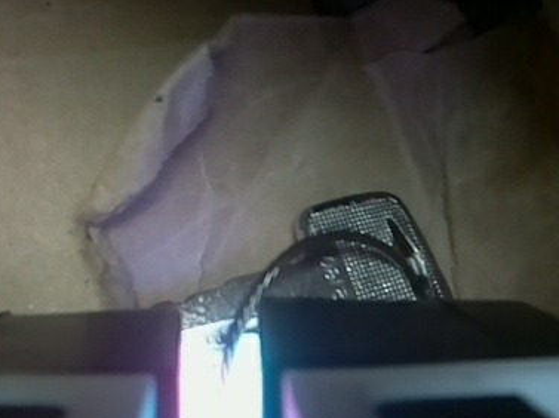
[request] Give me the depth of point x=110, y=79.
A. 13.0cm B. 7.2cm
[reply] B
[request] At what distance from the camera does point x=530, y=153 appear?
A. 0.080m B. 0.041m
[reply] A
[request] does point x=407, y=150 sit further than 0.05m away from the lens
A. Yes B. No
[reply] A
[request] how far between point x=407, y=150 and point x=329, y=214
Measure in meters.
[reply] 0.017m
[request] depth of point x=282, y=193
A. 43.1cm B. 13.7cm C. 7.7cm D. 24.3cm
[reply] C
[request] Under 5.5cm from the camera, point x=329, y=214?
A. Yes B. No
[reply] B
